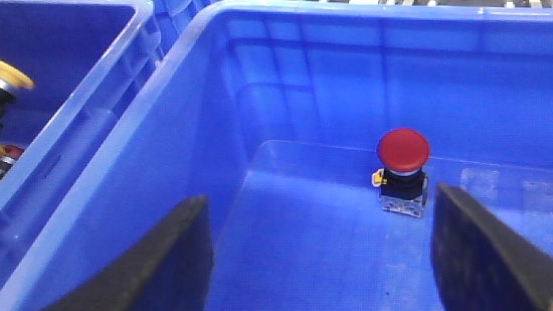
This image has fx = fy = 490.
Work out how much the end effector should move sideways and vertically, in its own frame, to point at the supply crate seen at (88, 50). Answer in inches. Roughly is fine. It's 8 inches to the left and 2 inches down in the gripper's frame.
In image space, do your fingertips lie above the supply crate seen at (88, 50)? No.
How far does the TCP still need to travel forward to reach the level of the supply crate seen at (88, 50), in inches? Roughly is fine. It's 13 inches.
